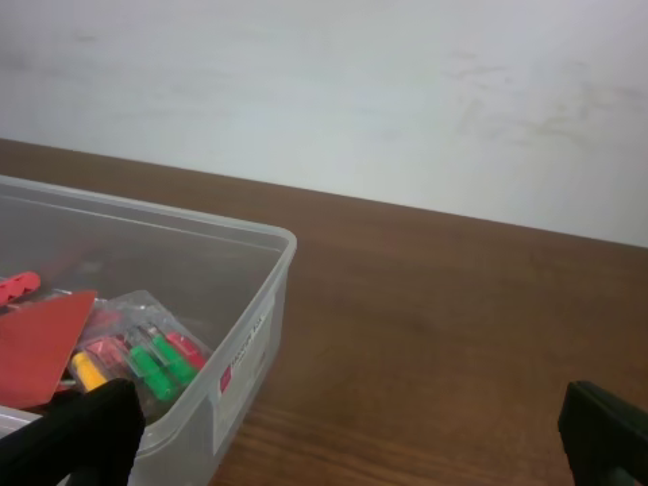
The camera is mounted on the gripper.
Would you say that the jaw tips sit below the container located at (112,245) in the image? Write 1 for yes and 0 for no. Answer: 1
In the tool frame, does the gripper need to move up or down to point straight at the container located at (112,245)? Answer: down
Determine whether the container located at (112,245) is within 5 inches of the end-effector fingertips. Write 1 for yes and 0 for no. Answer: 0
